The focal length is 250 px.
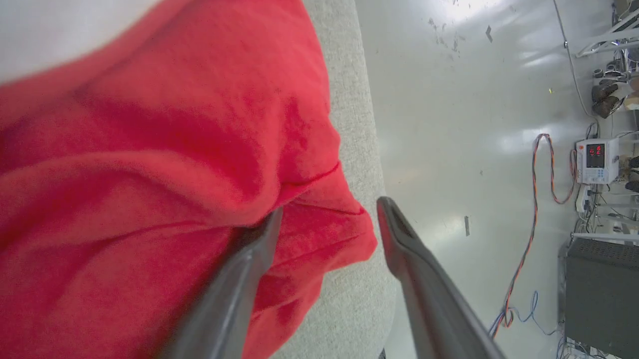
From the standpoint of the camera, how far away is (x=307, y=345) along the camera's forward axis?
140mm

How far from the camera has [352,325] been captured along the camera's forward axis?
160mm

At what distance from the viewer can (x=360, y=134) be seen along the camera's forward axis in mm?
166
